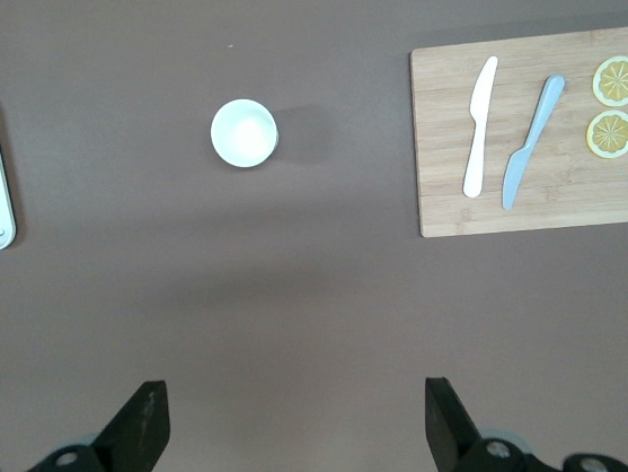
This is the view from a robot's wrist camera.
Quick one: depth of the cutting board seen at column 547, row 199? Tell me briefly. Around 54.9cm.
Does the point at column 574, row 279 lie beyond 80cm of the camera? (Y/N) N.
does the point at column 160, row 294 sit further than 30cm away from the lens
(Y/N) Y.
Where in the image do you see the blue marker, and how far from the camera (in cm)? There isn't a blue marker in this view.
